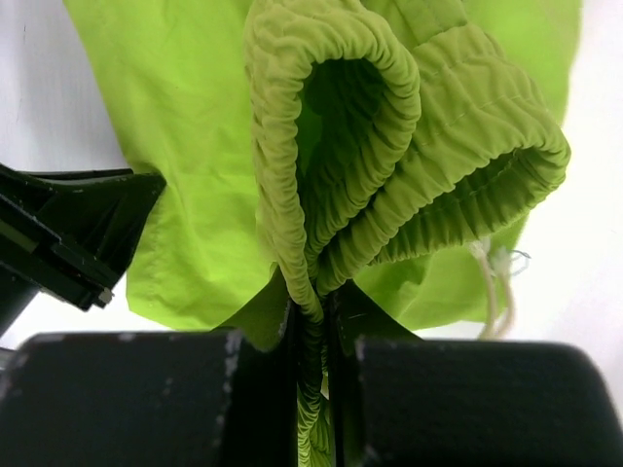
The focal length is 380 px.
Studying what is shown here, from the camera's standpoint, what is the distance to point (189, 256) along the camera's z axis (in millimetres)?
328

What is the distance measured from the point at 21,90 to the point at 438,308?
38.2 centimetres

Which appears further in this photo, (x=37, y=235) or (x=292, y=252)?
(x=37, y=235)

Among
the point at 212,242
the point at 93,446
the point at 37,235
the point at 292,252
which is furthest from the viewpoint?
the point at 212,242

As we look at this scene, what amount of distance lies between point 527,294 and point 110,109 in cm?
36.9

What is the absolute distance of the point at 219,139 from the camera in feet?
0.96

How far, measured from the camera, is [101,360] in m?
0.03

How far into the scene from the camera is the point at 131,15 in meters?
0.25

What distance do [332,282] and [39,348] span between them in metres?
0.08

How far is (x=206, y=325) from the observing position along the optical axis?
34.1cm

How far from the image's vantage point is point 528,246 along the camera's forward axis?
0.974 feet

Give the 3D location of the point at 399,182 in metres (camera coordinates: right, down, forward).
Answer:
(0.020, -0.012, 0.095)

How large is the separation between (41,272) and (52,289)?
0.040 ft

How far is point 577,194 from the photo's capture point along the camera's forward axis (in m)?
0.28

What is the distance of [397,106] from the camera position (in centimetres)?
8.4

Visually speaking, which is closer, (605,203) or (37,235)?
(37,235)

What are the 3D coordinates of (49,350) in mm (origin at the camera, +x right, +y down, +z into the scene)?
(-25, 11, 33)
